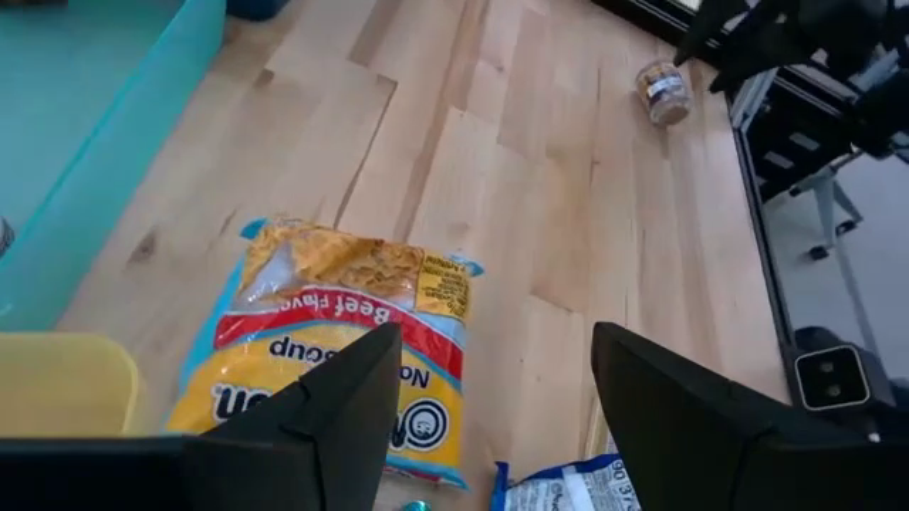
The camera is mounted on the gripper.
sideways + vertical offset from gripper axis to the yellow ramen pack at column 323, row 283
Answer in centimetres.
Go 7.0cm left and 2.3cm down.
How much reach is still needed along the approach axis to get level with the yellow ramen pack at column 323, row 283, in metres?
Approx. 0.090m.
